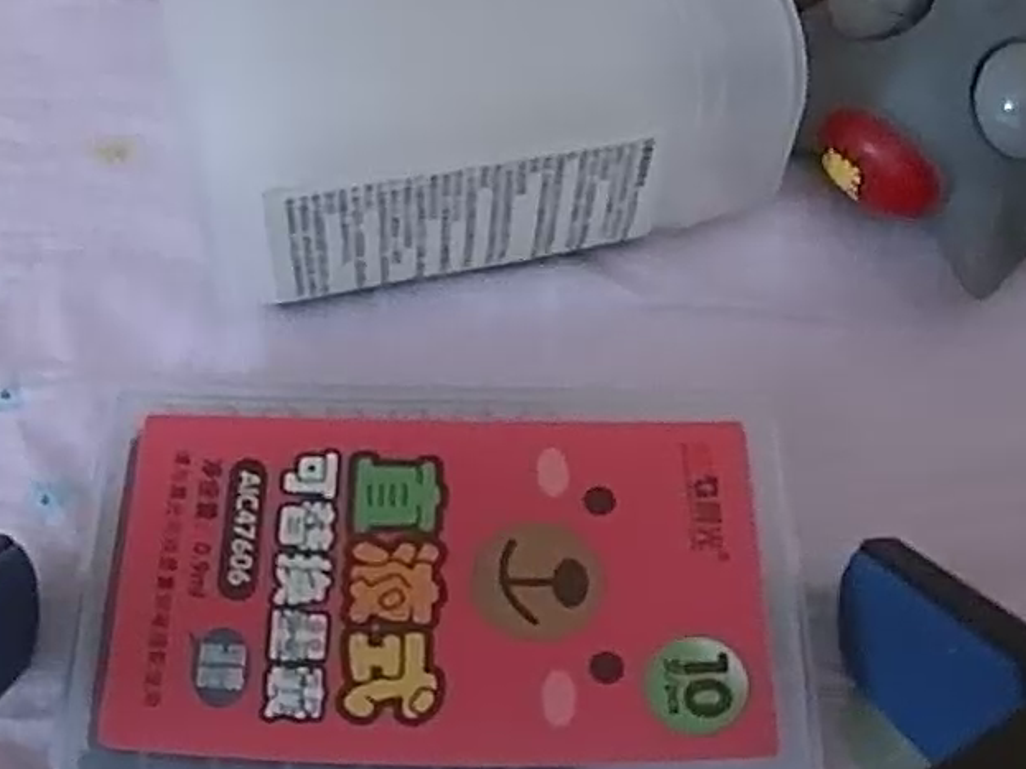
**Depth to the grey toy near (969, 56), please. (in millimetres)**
Looks like 163 mm.

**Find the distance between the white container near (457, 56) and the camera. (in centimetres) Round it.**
It's 15 cm away.

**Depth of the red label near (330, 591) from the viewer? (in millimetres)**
The red label near (330, 591) sits about 139 mm away.

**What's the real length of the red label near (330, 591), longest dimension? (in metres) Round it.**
That's around 0.08 m.

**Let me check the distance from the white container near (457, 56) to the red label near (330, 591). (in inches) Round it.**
Approximately 3 in.

